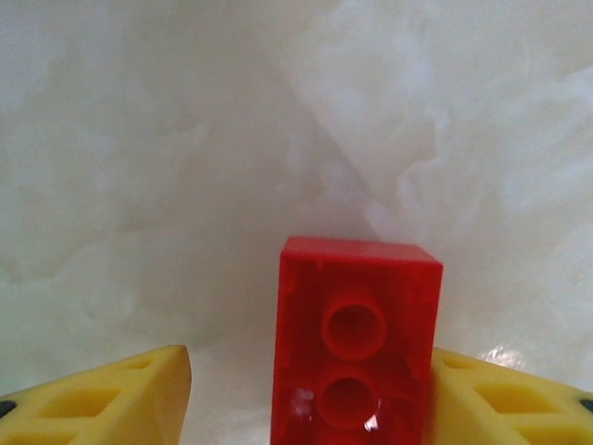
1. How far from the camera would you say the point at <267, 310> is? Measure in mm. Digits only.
98
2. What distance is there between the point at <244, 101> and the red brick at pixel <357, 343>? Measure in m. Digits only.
0.062
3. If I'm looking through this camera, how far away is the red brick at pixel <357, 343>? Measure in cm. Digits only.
7.4
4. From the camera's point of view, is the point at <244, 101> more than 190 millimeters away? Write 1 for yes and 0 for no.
0
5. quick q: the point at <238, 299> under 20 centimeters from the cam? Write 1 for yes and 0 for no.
1
